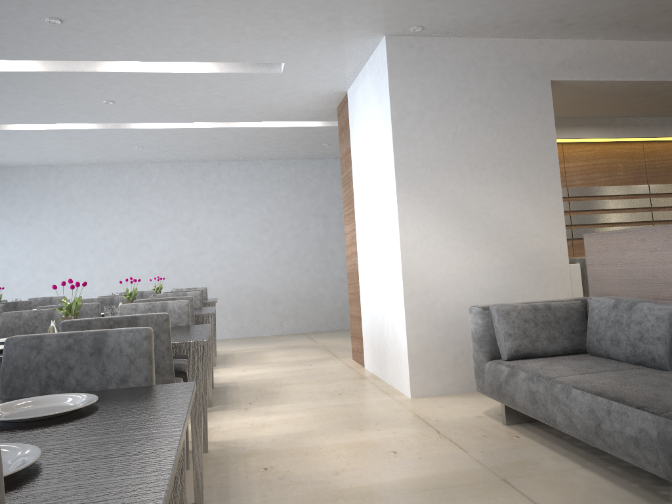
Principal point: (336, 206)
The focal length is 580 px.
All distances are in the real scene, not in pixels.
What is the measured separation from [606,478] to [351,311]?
134 inches

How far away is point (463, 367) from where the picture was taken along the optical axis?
12.9 feet

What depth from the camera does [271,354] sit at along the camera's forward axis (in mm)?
6308

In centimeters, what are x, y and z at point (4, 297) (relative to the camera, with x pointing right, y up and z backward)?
(-433, -119, -757)

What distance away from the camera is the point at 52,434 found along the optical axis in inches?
38.8

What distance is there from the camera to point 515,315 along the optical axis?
10.4 ft

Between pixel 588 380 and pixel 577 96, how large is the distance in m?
2.99

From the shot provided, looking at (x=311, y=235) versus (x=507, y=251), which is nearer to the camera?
(x=507, y=251)

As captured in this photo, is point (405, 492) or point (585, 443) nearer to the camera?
point (405, 492)

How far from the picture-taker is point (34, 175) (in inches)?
307

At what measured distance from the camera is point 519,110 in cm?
423

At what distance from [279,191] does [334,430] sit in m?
5.47

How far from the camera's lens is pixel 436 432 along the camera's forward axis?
3.04 meters

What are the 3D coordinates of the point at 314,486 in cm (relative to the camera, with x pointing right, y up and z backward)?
(-9, -115, -239)

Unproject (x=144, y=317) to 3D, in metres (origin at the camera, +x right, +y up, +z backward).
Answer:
(-0.70, -0.41, -2.12)

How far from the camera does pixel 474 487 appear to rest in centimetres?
227

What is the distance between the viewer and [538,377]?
8.80 feet

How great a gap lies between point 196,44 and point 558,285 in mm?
3072

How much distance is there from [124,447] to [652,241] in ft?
9.66

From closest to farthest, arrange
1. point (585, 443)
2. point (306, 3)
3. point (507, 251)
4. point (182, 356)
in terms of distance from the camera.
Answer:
1. point (585, 443)
2. point (182, 356)
3. point (306, 3)
4. point (507, 251)

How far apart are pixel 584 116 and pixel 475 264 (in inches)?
94.4

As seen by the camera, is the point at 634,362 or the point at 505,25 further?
the point at 505,25

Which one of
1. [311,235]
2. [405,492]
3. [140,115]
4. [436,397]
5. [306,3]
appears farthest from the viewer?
[311,235]
